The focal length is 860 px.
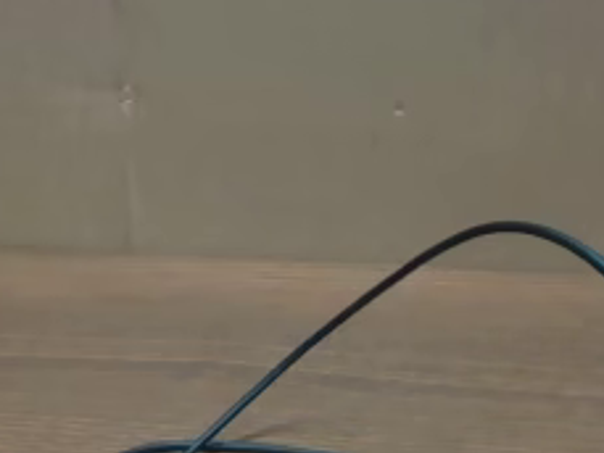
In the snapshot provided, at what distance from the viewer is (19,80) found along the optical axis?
0.611 metres

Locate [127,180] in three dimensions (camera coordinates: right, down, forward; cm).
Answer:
(-12.9, -3.3, 63.2)

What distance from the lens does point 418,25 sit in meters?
0.580

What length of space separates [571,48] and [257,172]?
0.748 ft

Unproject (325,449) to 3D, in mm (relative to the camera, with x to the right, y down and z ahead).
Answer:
(11, 112, 421)

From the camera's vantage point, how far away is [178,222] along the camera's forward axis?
25.22 inches

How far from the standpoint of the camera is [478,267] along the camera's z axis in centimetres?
62.9

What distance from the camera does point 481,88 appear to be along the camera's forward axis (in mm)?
591

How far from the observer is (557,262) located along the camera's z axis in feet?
2.053

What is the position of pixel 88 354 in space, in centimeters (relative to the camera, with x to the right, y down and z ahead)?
(-12.8, 7.7, 50.4)

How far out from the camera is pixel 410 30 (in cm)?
58.2

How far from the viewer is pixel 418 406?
459mm

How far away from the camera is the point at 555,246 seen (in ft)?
2.049

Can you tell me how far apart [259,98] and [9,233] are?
22.2 cm
